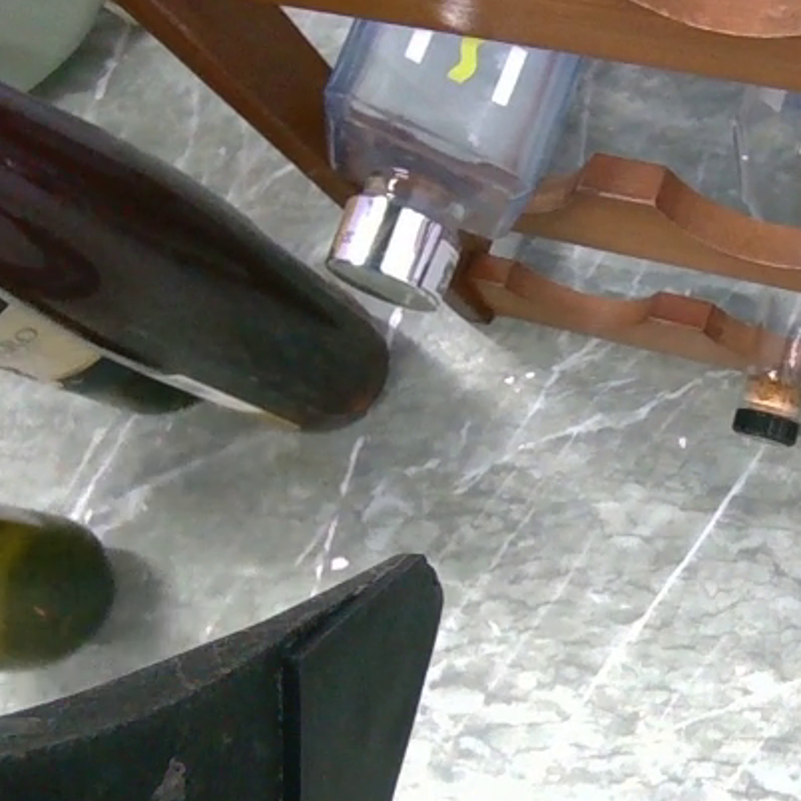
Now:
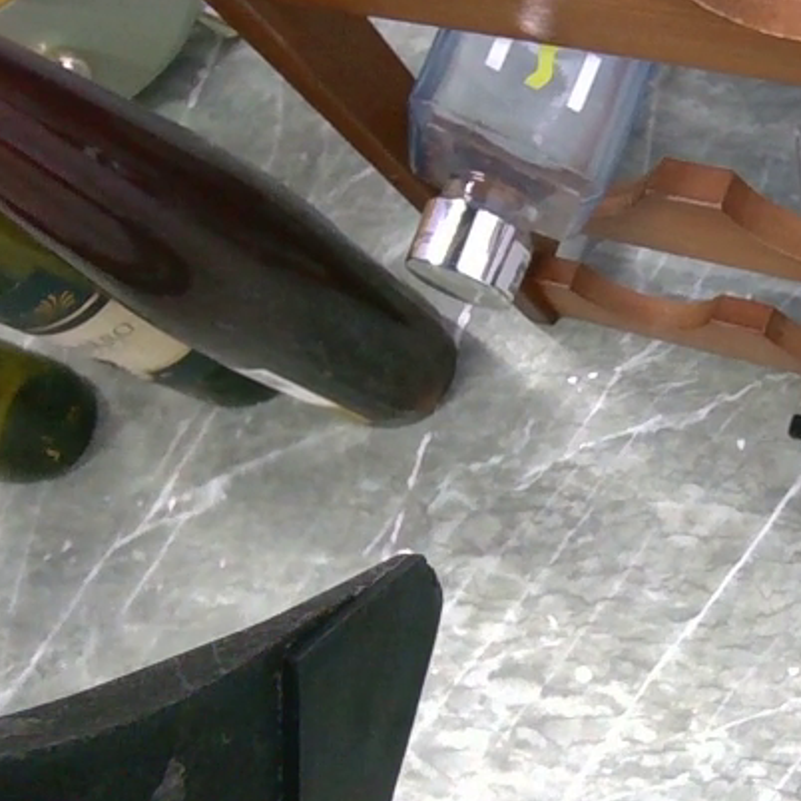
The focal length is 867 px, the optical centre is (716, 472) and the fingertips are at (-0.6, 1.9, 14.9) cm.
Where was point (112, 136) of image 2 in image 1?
[4, 131]
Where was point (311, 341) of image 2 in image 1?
[233, 345]
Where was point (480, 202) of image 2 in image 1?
[403, 200]
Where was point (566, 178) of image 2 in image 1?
[494, 174]
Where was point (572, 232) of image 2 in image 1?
[503, 229]
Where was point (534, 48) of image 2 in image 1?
[457, 41]
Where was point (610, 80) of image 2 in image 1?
[538, 74]
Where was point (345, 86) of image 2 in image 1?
[258, 79]
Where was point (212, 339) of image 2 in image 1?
[124, 345]
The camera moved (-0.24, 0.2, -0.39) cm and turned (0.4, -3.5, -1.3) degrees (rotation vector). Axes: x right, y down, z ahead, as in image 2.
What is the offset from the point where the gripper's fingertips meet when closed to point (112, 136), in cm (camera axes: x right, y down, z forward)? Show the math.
Match in image 1: (4, 131)
Lens distortion: too large to triangulate
Depth ≈ 26.0 cm
Right of the camera ≈ -18.4 cm
Down from the camera ≈ -10.2 cm
Offset = (right, down, depth) - fingertips = (-18.4, -10.2, 26.0) - (-0.6, 1.9, 14.9) = (-17.8, -12.1, 11.1) cm
Would closing now pinch that exact spot? no
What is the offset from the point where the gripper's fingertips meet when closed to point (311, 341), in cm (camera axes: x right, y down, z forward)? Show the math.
Match in image 1: (233, 345)
Lens distortion: small
Corrected for the turn = (233, 345) rotated by (-0.4, 3.5, 1.3) degrees = (303, 345)
Parallax in x = 303 - 311 = -8 px, too small to triangulate
Depth ≈ 35.0 cm
Right of the camera ≈ -16.5 cm
Down from the camera ≈ -5.3 cm
Offset = (right, down, depth) - fingertips = (-16.5, -5.3, 35.0) - (-0.6, 1.9, 14.9) = (-15.9, -7.2, 20.1) cm
Would closing now pinch that exact spot? no
